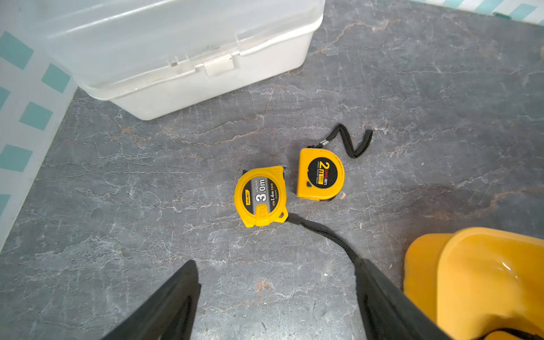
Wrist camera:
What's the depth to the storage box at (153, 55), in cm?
17.5
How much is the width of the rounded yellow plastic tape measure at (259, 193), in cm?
5.7
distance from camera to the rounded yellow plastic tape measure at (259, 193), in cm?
20.8
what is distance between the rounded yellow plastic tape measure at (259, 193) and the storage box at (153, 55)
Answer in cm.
15.9
